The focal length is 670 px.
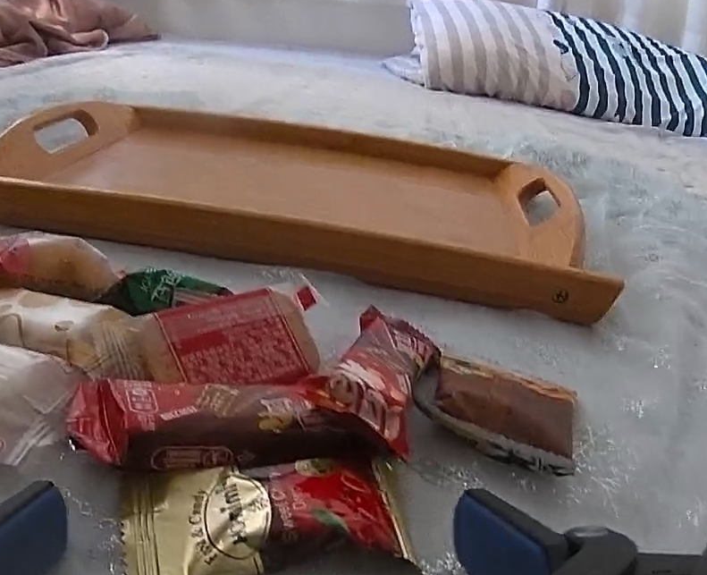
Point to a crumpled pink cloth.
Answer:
(58, 21)

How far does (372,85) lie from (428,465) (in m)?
1.03

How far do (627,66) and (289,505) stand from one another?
4.606ft

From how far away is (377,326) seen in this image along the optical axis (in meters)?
0.24

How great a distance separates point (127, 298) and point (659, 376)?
8.57 inches

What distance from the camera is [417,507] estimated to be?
17.4 centimetres

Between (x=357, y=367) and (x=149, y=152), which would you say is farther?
(x=149, y=152)

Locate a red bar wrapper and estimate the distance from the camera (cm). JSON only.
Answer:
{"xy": [201, 427], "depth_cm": 17.0}

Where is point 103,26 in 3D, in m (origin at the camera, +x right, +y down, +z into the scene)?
(-0.592, -0.650, 1.464)

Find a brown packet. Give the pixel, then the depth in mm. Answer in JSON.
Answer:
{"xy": [505, 410], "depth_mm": 198}

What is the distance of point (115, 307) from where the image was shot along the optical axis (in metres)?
0.23

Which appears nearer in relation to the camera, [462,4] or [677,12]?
[462,4]

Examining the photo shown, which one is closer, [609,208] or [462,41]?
[609,208]

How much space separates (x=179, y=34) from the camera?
174.9cm

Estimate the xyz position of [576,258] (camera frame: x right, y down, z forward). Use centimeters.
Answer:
(11.4, -1.6, 32.8)

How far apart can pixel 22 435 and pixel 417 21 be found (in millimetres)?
1373

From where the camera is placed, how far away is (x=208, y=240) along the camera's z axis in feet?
1.05

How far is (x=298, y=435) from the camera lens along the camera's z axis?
0.18 meters

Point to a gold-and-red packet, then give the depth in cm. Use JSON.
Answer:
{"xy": [264, 521], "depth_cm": 14.9}

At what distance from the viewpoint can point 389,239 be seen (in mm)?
310

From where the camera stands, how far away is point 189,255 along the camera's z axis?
32.2 centimetres
